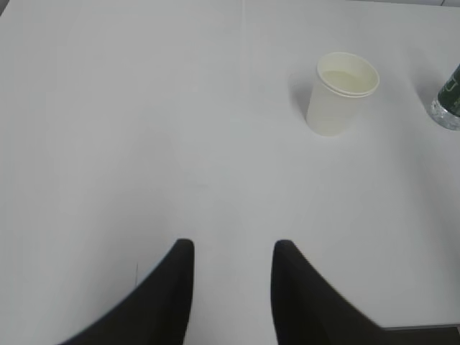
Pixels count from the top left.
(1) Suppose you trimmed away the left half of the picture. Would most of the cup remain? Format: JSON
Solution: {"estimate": "yes"}
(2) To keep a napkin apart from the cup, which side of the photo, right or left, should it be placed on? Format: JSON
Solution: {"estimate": "left"}
